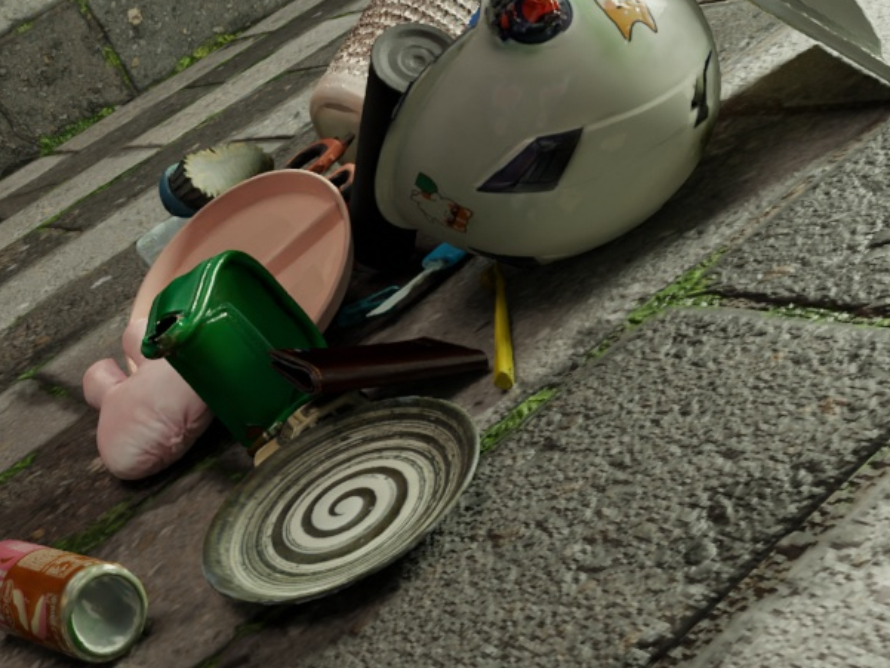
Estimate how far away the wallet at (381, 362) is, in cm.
90.7
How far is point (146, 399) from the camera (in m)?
1.017
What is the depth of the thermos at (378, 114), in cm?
106.8
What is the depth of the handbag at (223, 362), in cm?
95.3
